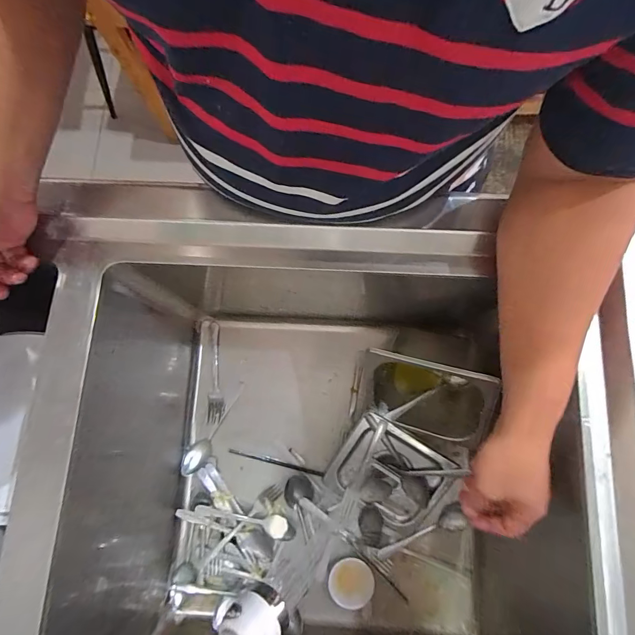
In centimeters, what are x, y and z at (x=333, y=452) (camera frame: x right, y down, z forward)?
(2.9, 23.8, 63.6)

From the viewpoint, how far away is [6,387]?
1.527ft

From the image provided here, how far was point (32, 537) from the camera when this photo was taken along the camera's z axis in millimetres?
353

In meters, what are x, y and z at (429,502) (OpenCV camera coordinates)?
(0.182, 0.300, 0.581)

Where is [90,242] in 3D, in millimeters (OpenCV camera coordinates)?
(-249, -82, 413)

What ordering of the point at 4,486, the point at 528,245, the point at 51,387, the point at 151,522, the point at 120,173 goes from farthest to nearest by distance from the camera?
1. the point at 120,173
2. the point at 151,522
3. the point at 4,486
4. the point at 51,387
5. the point at 528,245

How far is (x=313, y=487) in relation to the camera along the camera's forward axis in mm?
622

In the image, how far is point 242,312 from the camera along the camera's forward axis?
0.69 m

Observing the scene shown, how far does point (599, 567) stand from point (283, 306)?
542mm

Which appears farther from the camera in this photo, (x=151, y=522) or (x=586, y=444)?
(x=151, y=522)

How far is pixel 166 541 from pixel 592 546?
0.59m

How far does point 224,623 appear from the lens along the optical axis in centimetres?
31.8

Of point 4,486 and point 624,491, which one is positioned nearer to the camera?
point 624,491

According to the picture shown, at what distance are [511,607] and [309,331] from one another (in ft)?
1.61

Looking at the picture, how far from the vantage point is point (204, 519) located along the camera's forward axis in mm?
619

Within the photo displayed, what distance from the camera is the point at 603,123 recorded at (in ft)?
0.85

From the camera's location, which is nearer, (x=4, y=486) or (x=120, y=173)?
(x=4, y=486)

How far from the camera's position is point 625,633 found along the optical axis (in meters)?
0.31

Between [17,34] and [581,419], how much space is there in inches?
24.44

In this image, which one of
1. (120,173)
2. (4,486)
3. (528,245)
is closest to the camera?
(528,245)

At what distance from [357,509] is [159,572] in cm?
33.1

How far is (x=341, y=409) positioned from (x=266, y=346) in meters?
0.18

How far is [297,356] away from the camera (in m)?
0.67
